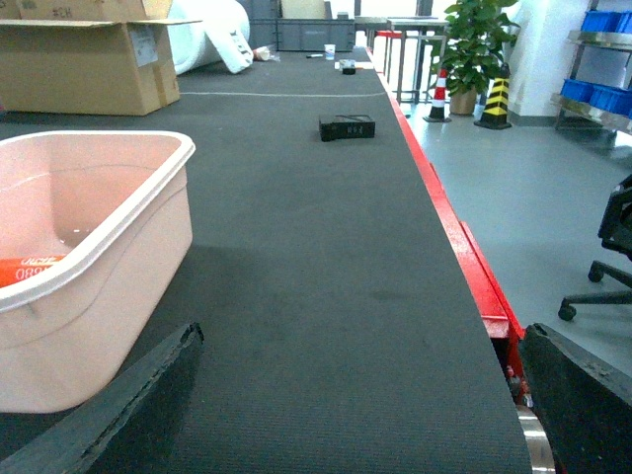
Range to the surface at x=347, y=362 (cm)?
Around 37 centimeters.

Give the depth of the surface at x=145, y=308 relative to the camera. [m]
Its depth is about 0.38 meters.

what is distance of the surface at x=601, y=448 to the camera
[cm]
Somewhere near 8 centimeters.

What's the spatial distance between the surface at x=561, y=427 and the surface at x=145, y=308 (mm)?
Somewhere around 374 millimeters.

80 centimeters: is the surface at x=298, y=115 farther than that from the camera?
Yes.

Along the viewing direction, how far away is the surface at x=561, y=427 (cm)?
9 centimeters or so.

